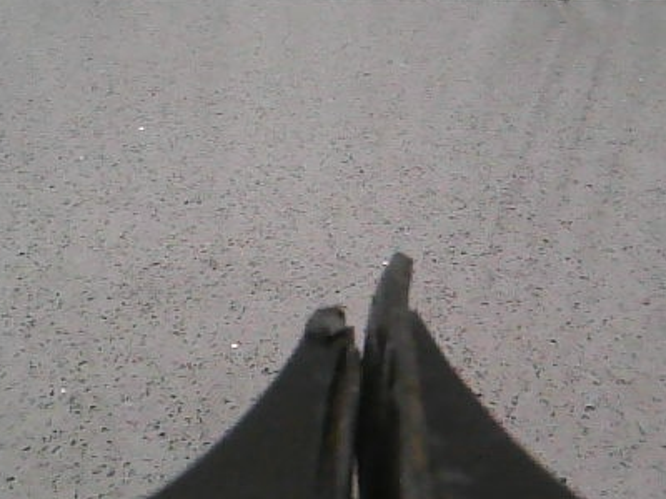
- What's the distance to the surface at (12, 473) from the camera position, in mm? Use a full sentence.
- The camera sees the surface at (12, 473) at a depth of 316 millimeters.
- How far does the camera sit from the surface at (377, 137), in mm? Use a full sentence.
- Along the camera's viewing axis, the surface at (377, 137) is 541 millimeters out.
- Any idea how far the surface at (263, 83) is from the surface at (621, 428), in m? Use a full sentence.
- The surface at (263, 83) and the surface at (621, 428) are 0.377 meters apart.
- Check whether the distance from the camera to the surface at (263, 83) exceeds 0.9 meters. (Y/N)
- N
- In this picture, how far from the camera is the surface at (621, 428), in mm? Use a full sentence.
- From the lens, the surface at (621, 428) is about 334 millimeters away.
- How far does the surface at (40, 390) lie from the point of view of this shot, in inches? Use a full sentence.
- The surface at (40, 390) appears at a camera distance of 13.7 inches.
